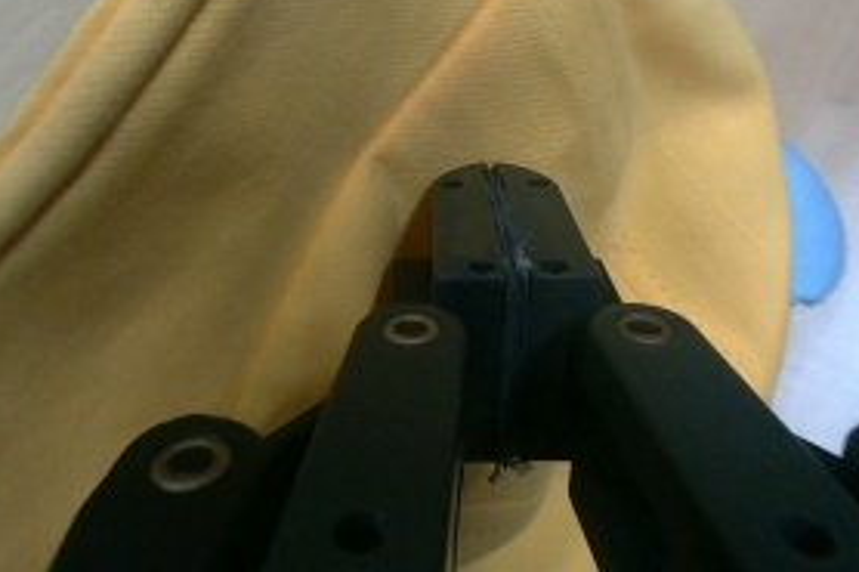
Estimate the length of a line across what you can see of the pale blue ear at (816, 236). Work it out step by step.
Real size: about 3.6 cm
Edge pixels: (812, 169), (821, 302)
Apparent size = sqrt((821 - 812)^2 + (302 - 169)^2) = 133 px
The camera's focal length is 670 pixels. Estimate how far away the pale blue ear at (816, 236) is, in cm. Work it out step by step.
Depth = focal length * real size / apparent size = 670 * 3.6 / 133 = 18.1 cm
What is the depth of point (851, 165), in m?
0.184
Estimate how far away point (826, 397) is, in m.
0.164
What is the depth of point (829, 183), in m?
0.182
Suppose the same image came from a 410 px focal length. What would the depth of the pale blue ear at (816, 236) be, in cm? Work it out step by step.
Depth = focal length * real size / apparent size = 410 * 3.6 / 133 = 11.1 cm
